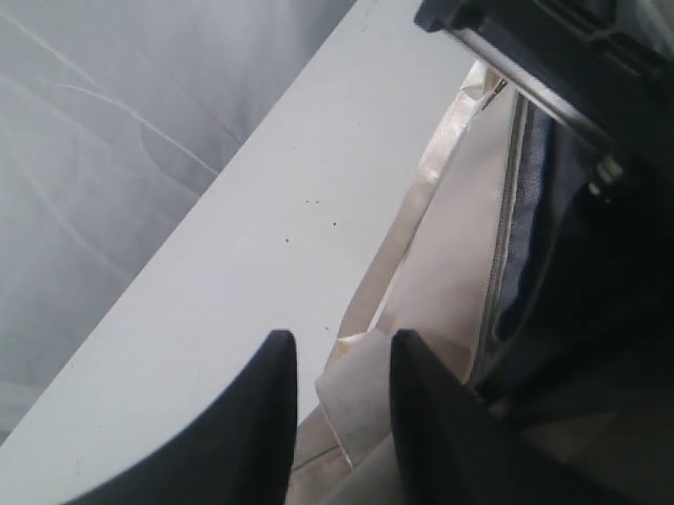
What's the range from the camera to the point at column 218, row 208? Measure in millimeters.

525

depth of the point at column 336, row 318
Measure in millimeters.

375

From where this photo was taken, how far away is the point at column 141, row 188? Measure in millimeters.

561

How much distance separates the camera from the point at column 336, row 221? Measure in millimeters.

421

